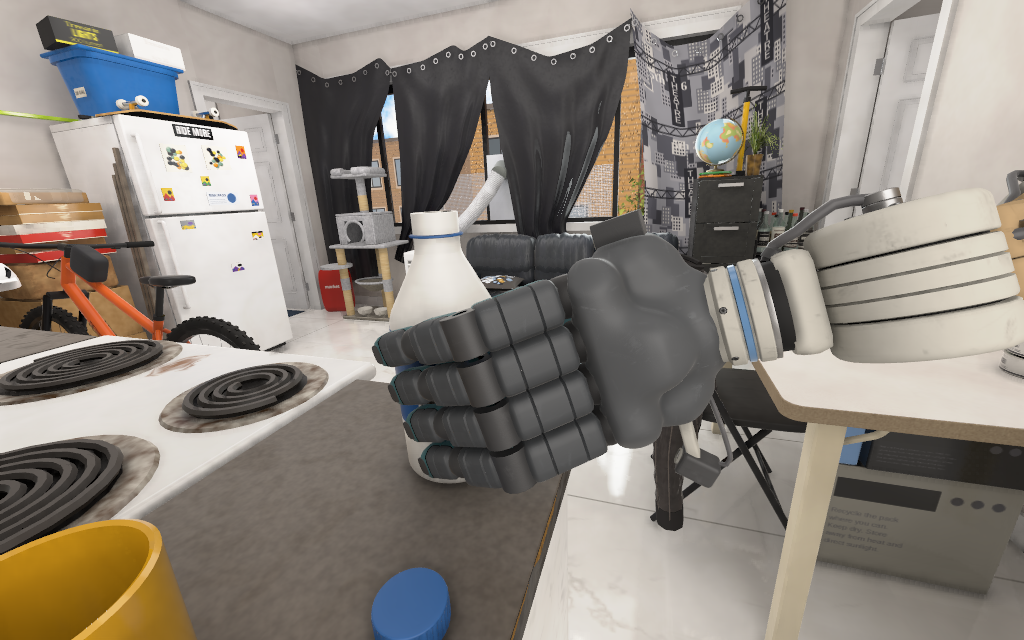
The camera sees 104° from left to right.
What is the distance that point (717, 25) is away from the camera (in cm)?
288.3

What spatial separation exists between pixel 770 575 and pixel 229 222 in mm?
3508

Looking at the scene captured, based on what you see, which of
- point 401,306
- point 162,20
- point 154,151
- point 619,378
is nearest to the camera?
point 619,378

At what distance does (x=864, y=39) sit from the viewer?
8.064ft

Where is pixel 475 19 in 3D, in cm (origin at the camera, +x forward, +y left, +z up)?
(339.0, 31.0, 254.9)

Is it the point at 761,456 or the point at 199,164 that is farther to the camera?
the point at 199,164

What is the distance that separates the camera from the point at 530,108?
3403mm

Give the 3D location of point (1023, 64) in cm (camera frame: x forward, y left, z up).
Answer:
(135.1, -173.0, 86.4)

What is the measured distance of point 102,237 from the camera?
2.353m

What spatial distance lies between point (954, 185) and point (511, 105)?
286.9 cm

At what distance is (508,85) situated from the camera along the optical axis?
3395 millimetres

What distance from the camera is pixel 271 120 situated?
3.977 metres

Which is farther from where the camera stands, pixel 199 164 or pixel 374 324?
pixel 374 324

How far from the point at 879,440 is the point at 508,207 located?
10.623 feet

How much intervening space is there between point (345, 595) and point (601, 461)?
165.9cm

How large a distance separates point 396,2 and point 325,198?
196.7 centimetres

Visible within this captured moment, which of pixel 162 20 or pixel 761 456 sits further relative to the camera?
pixel 162 20

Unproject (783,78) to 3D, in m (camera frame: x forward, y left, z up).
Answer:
(2.821, -1.917, 1.705)

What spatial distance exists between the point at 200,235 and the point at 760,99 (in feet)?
13.133

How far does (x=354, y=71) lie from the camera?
3867 millimetres

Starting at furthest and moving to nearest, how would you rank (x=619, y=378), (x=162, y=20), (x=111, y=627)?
(x=162, y=20) → (x=619, y=378) → (x=111, y=627)

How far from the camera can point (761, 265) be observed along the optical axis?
0.224 meters

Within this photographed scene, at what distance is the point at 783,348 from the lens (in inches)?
8.61
